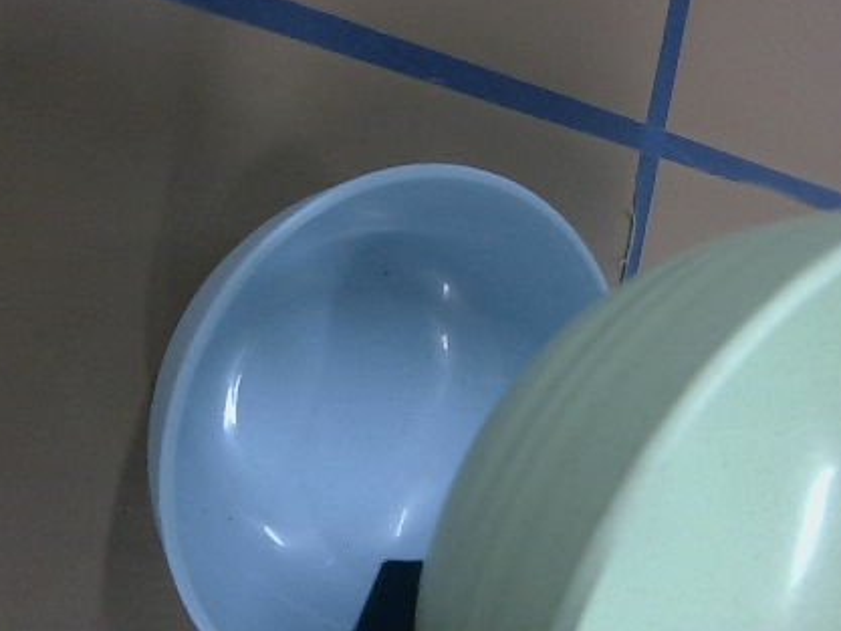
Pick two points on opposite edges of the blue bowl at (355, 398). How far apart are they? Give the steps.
Actual span ≈ 12.1 cm
Edges: (186, 607), (482, 172)
Span in pixels = √((482 − 186)² + (607 − 172)²) = 526 px
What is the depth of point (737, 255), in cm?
11.7
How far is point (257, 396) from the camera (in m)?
0.25
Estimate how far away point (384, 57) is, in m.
0.27
